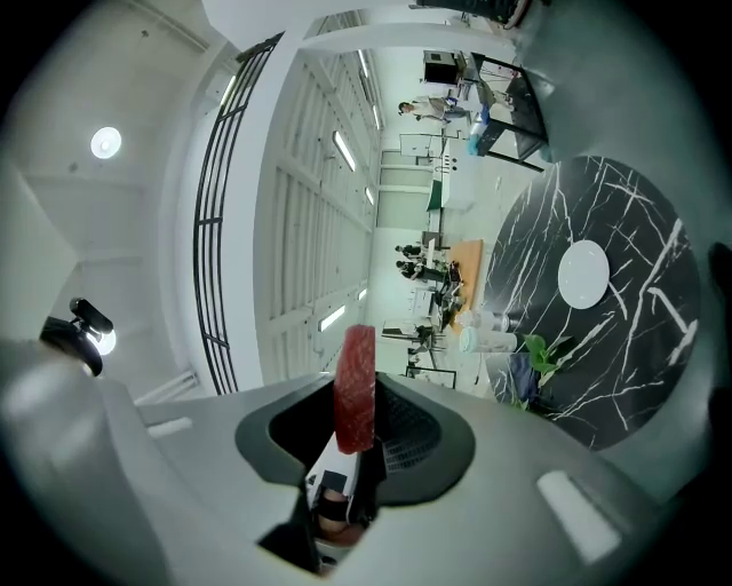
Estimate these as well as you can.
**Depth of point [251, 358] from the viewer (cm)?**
The depth is 158.1cm.

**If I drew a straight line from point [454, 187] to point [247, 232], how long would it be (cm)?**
Close to 391.2cm.

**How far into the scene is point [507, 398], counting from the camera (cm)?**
42.3cm, roughly.

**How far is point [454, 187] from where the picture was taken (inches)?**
Somewhere near 124.3in.

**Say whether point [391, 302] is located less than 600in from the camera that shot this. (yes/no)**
yes

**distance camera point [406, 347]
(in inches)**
Roughly 244.9in from the viewpoint.

